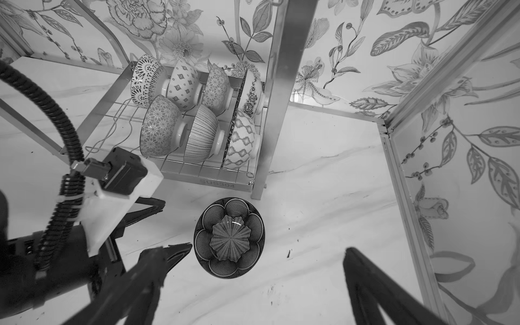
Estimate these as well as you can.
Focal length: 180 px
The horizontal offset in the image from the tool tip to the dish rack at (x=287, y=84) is 1.3 inches right.
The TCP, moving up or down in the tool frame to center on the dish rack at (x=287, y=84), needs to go 2.6 inches up.
